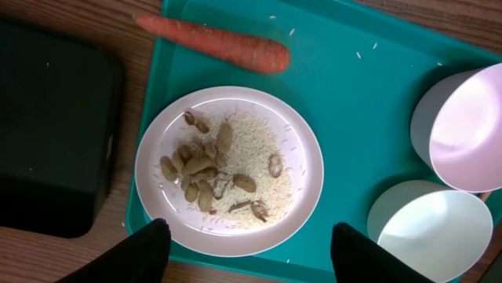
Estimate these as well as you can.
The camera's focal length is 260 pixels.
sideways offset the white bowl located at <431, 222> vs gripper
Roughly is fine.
22 centimeters to the right
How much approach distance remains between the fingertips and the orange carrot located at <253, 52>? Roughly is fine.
15 centimeters
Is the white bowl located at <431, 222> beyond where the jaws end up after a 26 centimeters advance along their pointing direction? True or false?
false
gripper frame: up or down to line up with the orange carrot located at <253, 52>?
up
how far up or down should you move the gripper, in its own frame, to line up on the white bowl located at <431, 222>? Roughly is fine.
15 centimeters down
